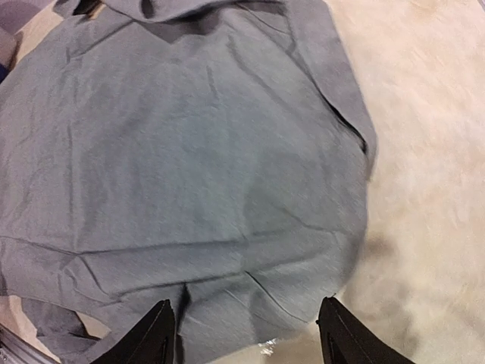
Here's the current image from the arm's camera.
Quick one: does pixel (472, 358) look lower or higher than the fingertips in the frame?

lower

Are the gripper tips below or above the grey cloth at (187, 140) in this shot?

below

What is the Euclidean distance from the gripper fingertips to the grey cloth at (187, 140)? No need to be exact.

approx 164 mm

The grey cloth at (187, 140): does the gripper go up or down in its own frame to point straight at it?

up

